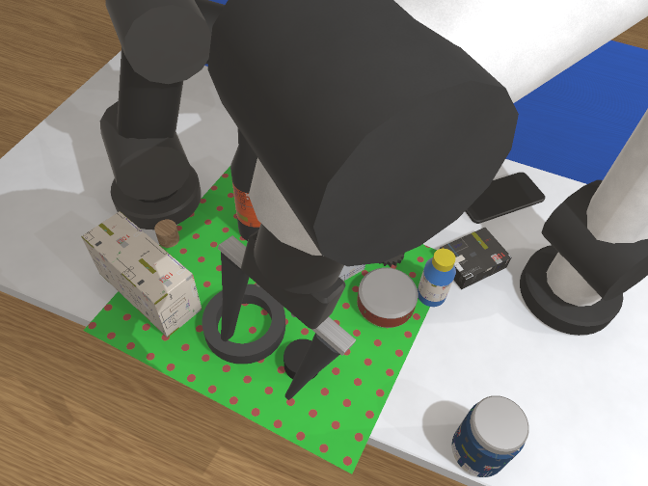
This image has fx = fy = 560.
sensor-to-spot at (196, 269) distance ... 84.9 cm
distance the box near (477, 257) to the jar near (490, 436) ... 30.5 cm
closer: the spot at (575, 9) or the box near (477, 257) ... the spot at (575, 9)
